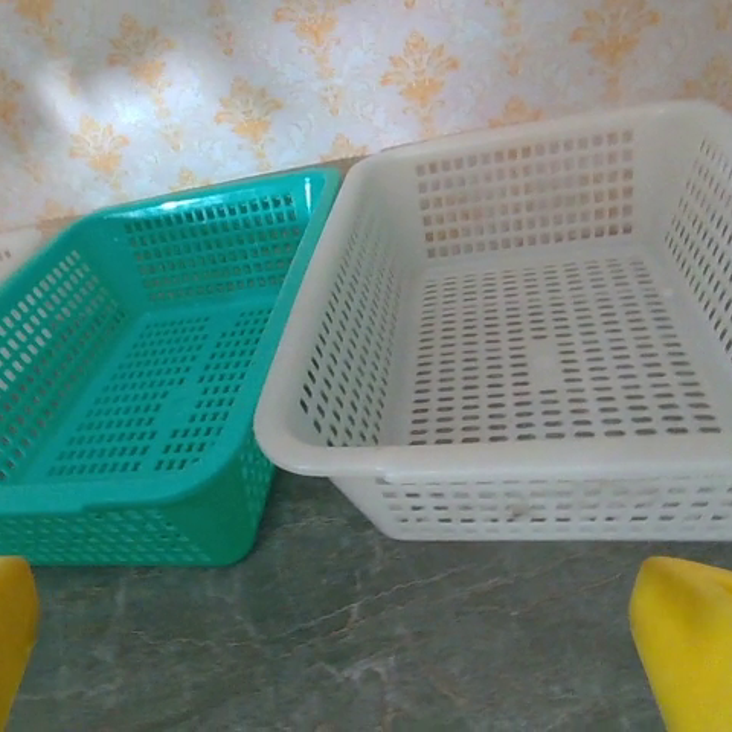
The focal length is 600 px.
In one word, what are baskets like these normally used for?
Storage
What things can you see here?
Plastic baskets, a dark marbled surface, a patterned backdrop and yellow gripper tips
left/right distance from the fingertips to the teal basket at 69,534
left 13.8 cm
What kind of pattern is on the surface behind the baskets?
It has an orange floral pattern on a pale background.
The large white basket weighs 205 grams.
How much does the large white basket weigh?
The large white basket weighs 205 grams.
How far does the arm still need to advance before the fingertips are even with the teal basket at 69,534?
17.0 cm
